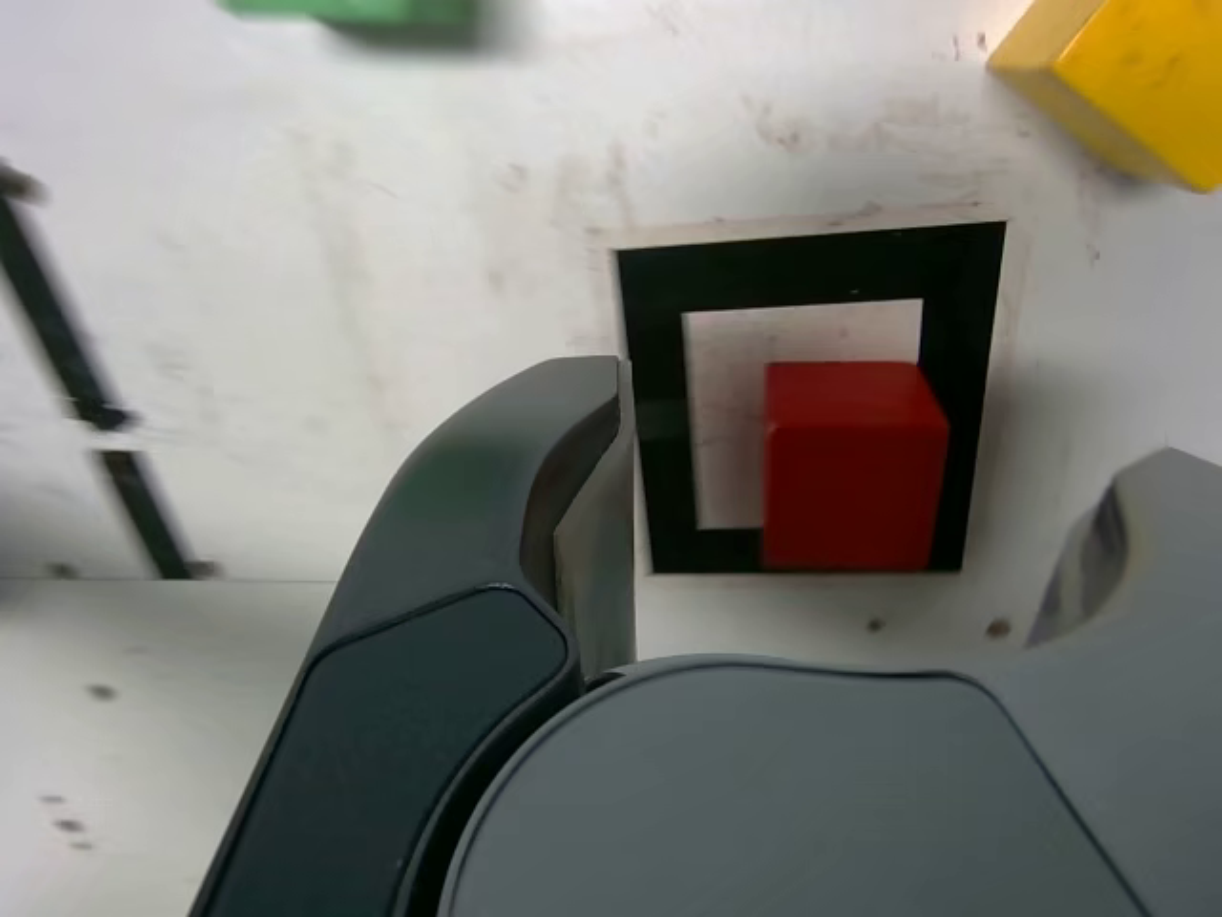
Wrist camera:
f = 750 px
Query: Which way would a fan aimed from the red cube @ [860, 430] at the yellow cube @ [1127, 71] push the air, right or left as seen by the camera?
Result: right
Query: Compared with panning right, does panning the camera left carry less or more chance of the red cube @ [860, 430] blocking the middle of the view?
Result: less
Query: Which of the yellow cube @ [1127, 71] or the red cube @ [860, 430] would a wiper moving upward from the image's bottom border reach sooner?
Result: the red cube
